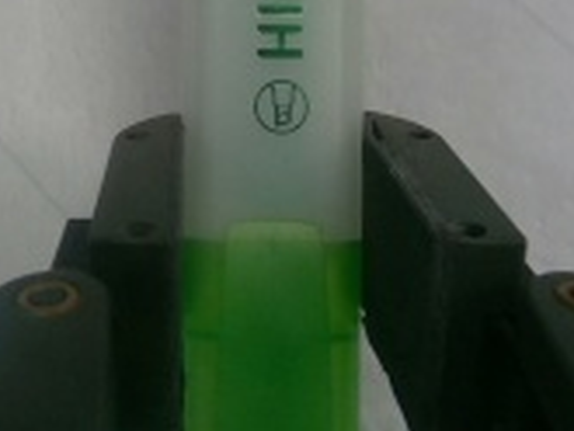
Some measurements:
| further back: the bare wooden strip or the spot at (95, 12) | Not in view |
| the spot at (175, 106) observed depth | 0.143 meters |
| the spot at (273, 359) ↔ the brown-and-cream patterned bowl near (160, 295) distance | Not visible |
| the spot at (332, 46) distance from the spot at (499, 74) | 0.075 meters |
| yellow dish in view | No |
